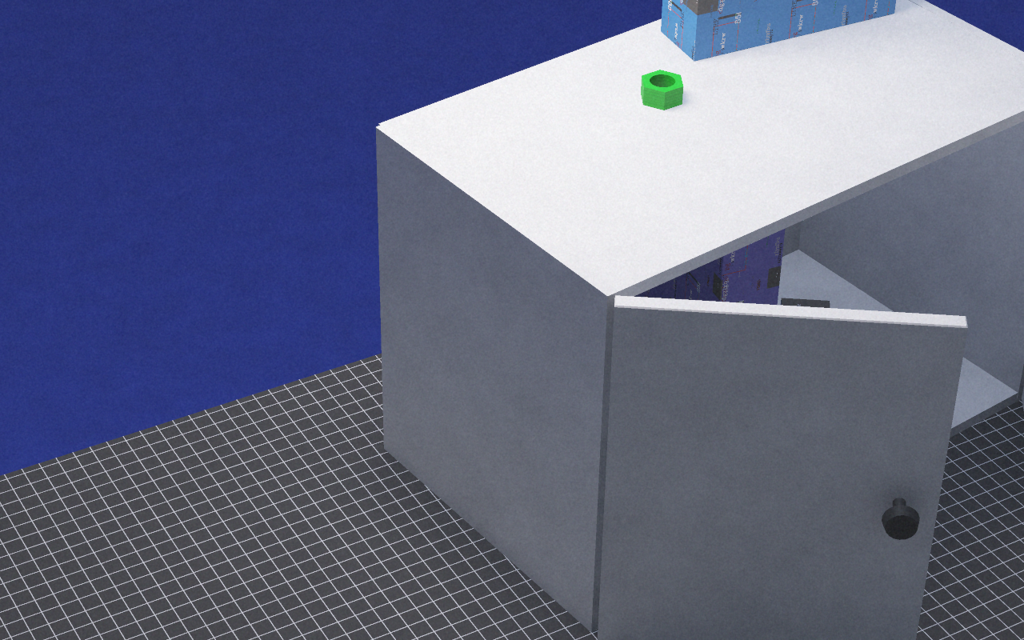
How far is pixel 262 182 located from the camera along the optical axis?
4.011 m

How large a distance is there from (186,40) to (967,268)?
268.8 cm

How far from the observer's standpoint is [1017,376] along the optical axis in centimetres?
201.3

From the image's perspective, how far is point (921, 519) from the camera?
65.55 inches

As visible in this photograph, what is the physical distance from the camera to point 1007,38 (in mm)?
4488

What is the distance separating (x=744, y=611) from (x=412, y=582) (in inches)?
10.90

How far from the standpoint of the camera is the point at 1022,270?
1959 mm

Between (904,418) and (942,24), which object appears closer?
(904,418)

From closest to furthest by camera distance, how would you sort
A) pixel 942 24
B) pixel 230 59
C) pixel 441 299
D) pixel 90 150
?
pixel 441 299 → pixel 942 24 → pixel 90 150 → pixel 230 59

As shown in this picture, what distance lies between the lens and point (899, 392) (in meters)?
1.597

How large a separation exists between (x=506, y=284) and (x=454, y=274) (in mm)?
72

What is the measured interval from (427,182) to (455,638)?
0.362 metres

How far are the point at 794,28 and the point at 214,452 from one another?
0.623 metres

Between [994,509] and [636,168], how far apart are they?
46.1cm

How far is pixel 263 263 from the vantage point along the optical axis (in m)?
3.801

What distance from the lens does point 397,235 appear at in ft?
5.909

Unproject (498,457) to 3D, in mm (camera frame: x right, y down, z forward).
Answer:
(-11, 111, 1796)

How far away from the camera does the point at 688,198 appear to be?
66.50 inches

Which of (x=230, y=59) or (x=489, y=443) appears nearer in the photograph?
(x=489, y=443)

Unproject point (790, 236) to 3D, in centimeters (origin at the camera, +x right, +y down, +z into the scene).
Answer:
(27.3, -8.2, 218.4)

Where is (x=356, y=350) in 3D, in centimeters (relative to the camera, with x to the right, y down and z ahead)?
(-25.2, 5.0, 360.4)

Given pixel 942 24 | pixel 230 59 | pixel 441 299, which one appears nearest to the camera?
pixel 441 299
